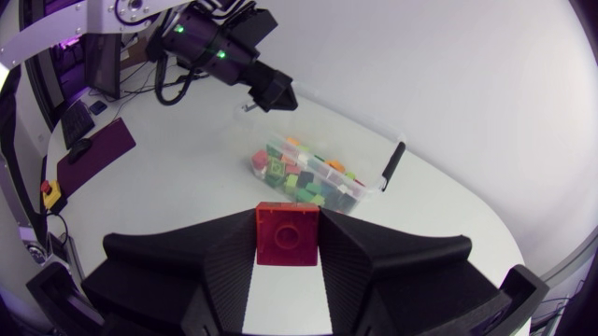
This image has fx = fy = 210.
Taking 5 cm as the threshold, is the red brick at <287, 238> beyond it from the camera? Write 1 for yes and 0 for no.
1
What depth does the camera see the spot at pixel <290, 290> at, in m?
0.313 m.
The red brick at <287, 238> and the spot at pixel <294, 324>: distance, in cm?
28.5 cm.
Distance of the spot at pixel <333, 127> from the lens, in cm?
45.4 cm.
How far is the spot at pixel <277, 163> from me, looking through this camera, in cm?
38.8 cm.
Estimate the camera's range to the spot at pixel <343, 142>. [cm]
45.3 cm.
